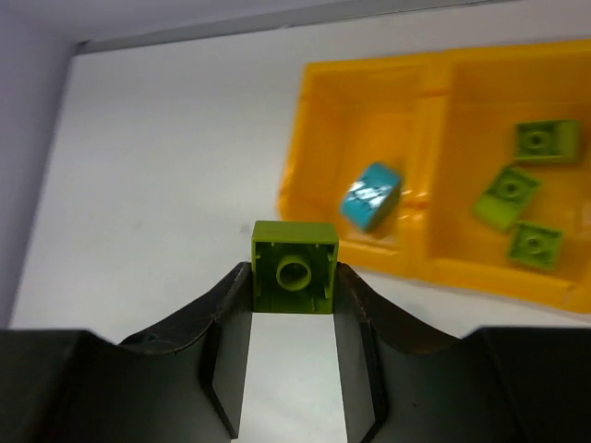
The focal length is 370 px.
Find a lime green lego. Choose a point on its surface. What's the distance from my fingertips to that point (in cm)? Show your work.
Where the fingertips would meet: at (292, 271), depth ≈ 14.9 cm
Lime green lego: at (294, 254), depth ≈ 13.9 cm
Ahead = object depth - fingertip depth = 13.9 - 14.9 = -1.0 cm
Right of the fingertips ≈ 0.1 cm
Down from the fingertips ≈ -0.8 cm
Straight-line distance = √(ahead² + right² + down²) = √((-1.0)² + 0.1² + (-0.8)²) = 1.3 cm
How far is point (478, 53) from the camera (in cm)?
26.5
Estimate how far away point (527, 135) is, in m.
0.291
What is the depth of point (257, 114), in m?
0.456
